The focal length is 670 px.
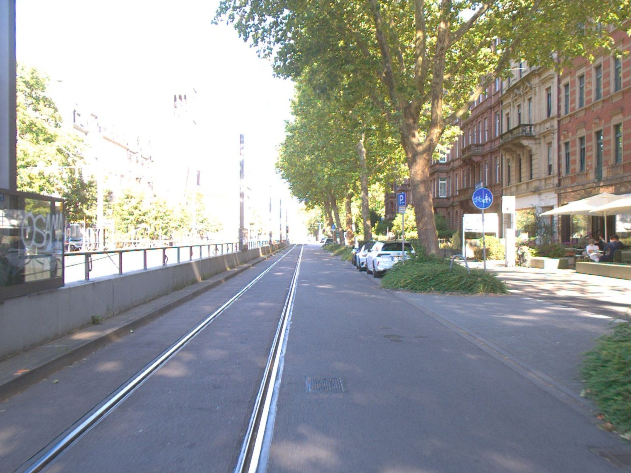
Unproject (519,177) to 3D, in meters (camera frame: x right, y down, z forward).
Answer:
(15.55, -4.28, 50.73)

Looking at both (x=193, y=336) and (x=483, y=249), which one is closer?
(x=193, y=336)

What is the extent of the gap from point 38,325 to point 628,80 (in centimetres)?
3294

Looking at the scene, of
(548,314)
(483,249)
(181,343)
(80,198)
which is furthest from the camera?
(80,198)

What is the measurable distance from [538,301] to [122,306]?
29.4ft

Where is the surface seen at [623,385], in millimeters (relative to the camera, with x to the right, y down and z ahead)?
(2740, 1266, 5919)

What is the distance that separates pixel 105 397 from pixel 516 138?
44655mm

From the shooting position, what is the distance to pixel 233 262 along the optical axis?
103ft

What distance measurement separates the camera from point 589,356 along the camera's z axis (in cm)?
770

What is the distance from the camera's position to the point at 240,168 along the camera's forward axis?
37848 mm

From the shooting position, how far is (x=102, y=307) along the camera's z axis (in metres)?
11.1

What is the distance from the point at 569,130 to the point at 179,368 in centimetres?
3836

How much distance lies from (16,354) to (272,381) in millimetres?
3063

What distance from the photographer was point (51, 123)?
58.9 m

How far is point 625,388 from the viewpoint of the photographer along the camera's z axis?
5.86 metres

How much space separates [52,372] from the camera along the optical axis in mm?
7477

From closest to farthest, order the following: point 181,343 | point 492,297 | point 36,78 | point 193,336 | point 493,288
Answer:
1. point 181,343
2. point 193,336
3. point 492,297
4. point 493,288
5. point 36,78

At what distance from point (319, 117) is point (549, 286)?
1267 inches

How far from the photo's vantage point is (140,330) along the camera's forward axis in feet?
35.8

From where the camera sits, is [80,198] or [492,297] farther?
[80,198]

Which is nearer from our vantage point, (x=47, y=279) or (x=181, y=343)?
(x=47, y=279)

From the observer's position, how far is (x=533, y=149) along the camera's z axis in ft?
152

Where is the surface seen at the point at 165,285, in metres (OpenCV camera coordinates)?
(-3.64, 1.14, 16.26)
